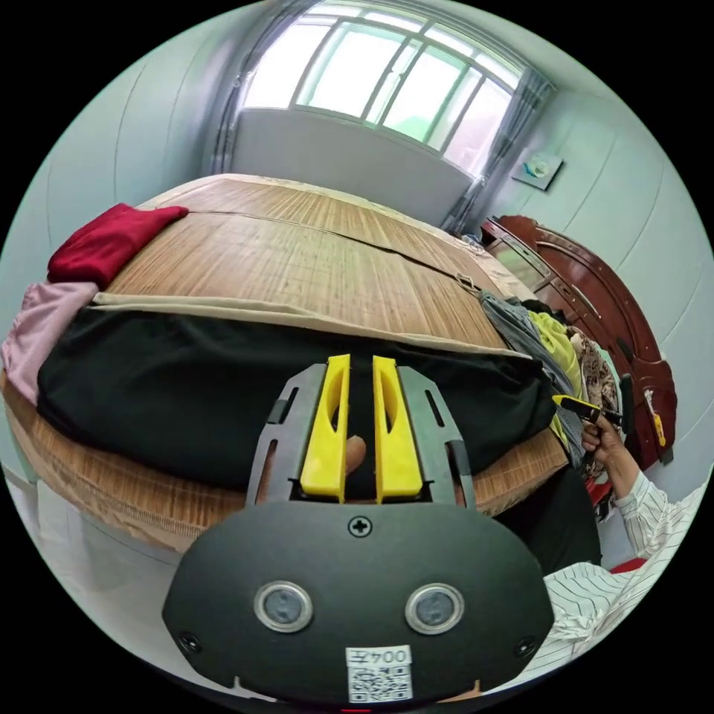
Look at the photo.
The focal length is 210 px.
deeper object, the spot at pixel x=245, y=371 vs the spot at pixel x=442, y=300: spot at pixel x=442, y=300
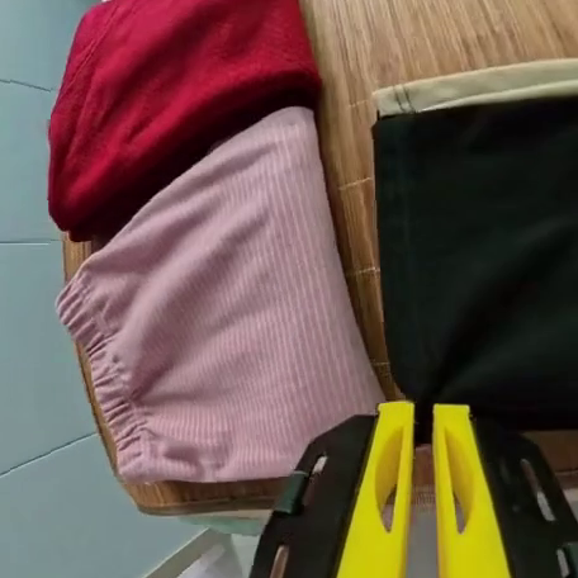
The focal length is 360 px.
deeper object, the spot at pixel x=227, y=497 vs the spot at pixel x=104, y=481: spot at pixel x=104, y=481
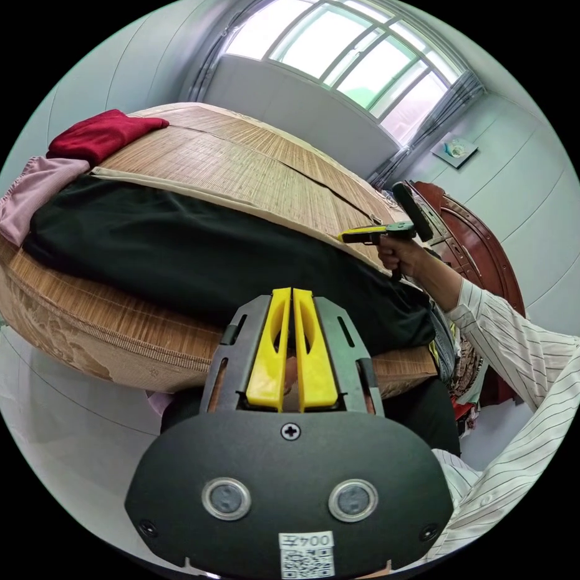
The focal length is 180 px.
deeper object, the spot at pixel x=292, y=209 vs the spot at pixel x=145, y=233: spot at pixel x=292, y=209
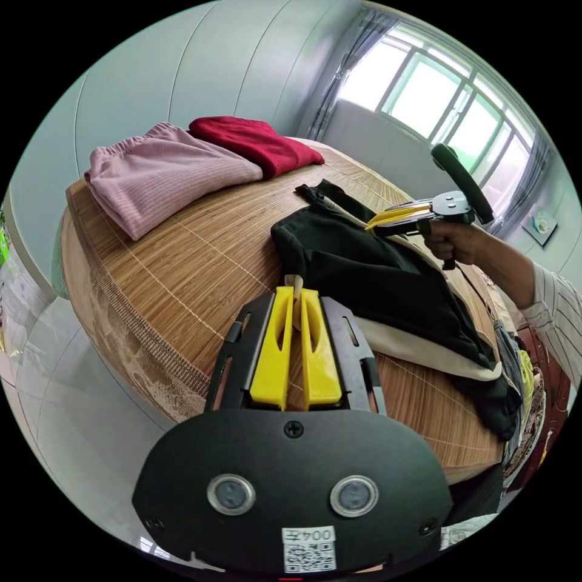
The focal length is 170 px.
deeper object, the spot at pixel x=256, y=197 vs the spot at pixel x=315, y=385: spot at pixel x=256, y=197
